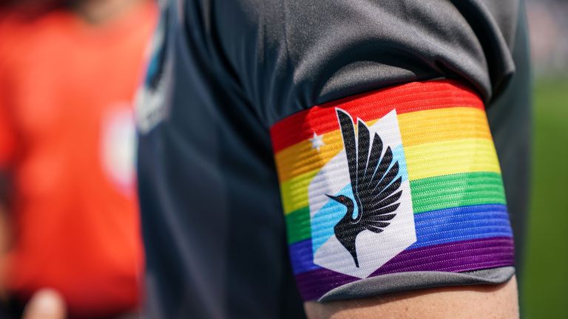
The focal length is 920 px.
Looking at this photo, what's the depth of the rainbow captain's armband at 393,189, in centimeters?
42.2

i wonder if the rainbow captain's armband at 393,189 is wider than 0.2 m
nope

